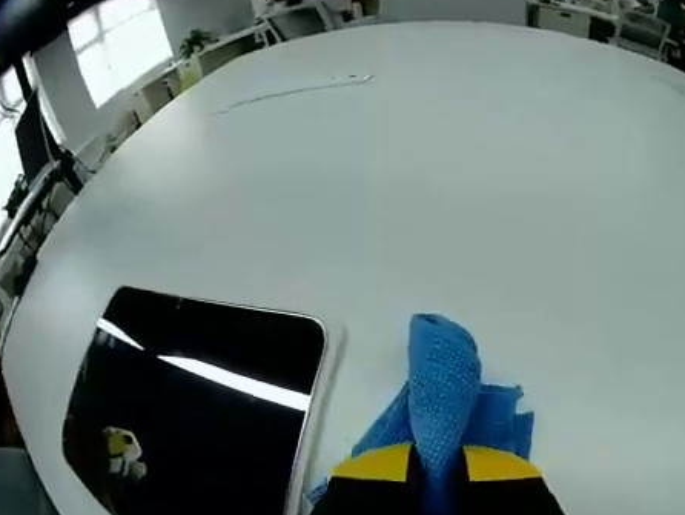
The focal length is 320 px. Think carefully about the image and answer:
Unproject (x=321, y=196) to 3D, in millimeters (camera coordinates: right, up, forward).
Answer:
(-16, 46, 239)

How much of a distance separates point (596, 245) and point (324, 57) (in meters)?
0.630

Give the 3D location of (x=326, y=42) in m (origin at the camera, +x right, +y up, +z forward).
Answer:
(-0.082, 0.589, 0.748)

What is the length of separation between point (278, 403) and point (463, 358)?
0.087m

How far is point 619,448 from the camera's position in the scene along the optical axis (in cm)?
8.0

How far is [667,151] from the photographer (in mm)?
196

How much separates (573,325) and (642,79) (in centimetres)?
63.3

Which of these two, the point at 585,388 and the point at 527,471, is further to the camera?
the point at 585,388

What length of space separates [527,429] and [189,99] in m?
0.949

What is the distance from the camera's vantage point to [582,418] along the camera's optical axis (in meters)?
0.096

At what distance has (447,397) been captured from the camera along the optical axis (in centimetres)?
9.2

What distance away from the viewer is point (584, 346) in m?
0.116

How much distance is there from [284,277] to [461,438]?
0.135 metres

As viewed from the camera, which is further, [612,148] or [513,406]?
[612,148]

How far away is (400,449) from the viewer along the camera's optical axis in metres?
0.086

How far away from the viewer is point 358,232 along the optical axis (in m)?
0.202

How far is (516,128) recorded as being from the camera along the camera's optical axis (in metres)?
0.252

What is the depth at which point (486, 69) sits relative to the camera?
379mm

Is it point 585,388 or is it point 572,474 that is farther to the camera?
point 585,388

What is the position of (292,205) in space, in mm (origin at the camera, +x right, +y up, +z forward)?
(-38, 39, 241)

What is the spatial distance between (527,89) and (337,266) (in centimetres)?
33.4

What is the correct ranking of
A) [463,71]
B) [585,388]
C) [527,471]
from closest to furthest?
[527,471], [585,388], [463,71]

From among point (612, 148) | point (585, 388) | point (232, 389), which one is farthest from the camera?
point (612, 148)
